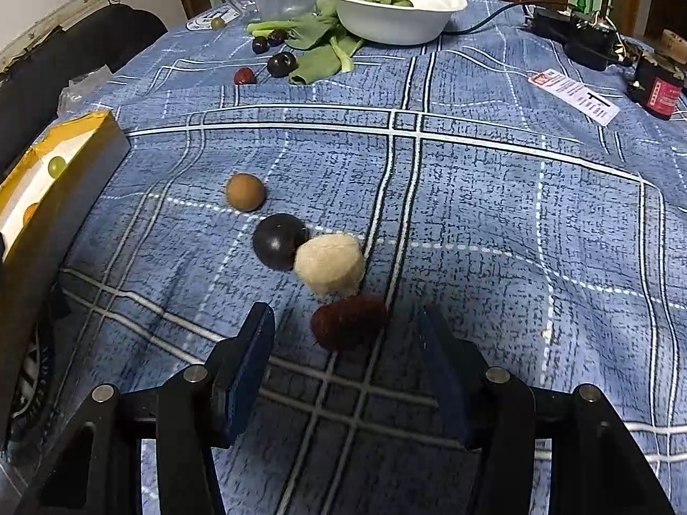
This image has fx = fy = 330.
Relative to the paper tag, the dark red lychee is on the left in the image.
Carrying the pale fuzzy chunk to the paper tag means a horizontal move to the right in the frame.
from the camera's view, the white bowl at x=392, y=15 is, relative to the brown round fruit at x=245, y=191, on the right.
Left/right direction to push the dark red lychee to the red date: left.
The dark plum at x=277, y=241 reaches the pale fuzzy chunk at x=329, y=264 after moving, by the camera's directions, 24 mm to the right, 9 mm down and 10 mm back.
